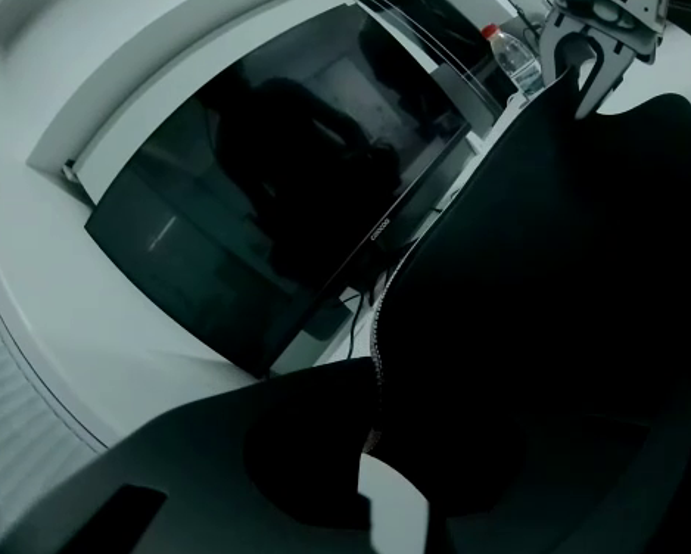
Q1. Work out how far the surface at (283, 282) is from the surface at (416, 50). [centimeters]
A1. 104.7 cm

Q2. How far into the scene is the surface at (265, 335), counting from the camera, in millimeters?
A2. 337 mm

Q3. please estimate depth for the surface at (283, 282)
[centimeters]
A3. 32.9 cm

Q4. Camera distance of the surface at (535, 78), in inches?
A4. 8.0 in

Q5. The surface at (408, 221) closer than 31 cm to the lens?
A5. no

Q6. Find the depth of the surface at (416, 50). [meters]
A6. 0.612 m

